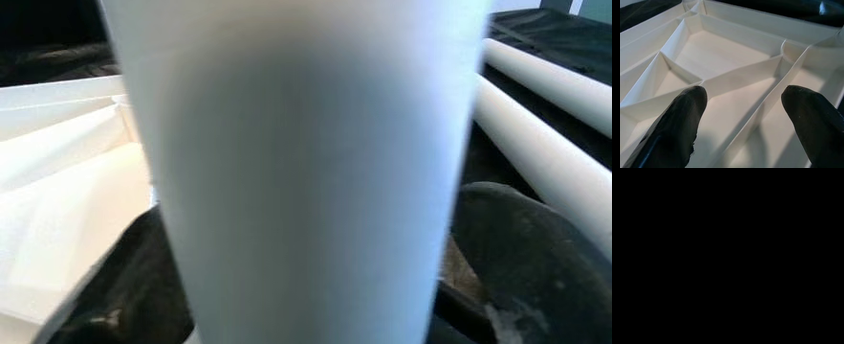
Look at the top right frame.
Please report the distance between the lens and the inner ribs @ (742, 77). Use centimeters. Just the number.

16.5

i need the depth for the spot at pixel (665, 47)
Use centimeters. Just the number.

20.1

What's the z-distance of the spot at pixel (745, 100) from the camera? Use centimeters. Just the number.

15.4

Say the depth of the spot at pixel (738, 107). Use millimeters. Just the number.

149

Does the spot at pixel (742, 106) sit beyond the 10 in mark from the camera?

No.

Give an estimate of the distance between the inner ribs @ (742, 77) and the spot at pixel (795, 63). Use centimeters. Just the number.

5.8

